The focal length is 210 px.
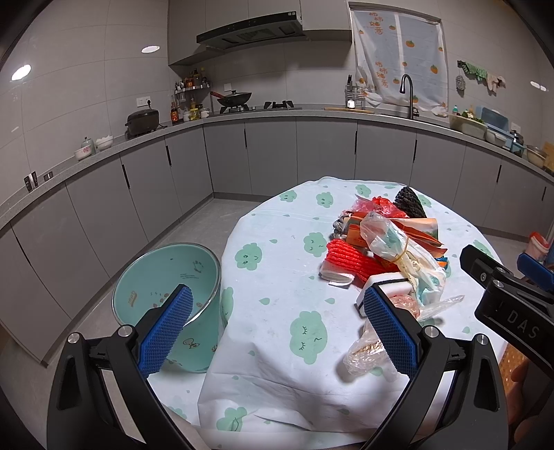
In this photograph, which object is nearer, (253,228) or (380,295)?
(380,295)

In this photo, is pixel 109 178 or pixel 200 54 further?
pixel 200 54

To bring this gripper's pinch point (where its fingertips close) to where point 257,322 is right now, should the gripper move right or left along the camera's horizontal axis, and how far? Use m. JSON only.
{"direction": "left", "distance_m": 0.024}

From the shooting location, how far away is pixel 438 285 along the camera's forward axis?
0.21m

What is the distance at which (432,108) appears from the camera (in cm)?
135.9

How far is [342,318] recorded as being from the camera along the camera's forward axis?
23.9cm

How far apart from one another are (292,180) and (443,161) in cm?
118.7

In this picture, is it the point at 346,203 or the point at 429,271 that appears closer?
the point at 429,271

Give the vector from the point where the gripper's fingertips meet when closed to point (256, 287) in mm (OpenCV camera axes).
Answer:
(-29, 49, 158)

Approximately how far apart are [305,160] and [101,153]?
135.9cm

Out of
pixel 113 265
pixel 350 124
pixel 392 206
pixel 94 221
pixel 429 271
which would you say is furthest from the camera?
pixel 350 124

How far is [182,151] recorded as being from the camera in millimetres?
1462

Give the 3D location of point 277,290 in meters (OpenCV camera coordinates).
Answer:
(0.000, 0.086, 0.284)

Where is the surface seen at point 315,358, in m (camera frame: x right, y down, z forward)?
(0.041, 0.139, 0.194)

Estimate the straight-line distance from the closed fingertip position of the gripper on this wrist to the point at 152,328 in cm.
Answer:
8.0

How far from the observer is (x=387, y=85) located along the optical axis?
4.661 feet

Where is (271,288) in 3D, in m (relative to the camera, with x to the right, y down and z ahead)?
(-0.008, 0.084, 0.288)

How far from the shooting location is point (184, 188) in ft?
5.13

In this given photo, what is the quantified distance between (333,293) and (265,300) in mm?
93

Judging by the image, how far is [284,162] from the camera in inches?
62.13

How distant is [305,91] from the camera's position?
1.69m

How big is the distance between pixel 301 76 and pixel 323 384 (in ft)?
7.02

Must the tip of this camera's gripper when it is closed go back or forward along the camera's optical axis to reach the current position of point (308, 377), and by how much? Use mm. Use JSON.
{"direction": "forward", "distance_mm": 48}

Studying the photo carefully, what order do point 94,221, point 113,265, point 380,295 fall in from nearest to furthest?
point 380,295 → point 94,221 → point 113,265

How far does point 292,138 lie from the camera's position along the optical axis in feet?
4.77

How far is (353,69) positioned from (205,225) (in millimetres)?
1875

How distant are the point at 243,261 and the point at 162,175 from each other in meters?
1.31
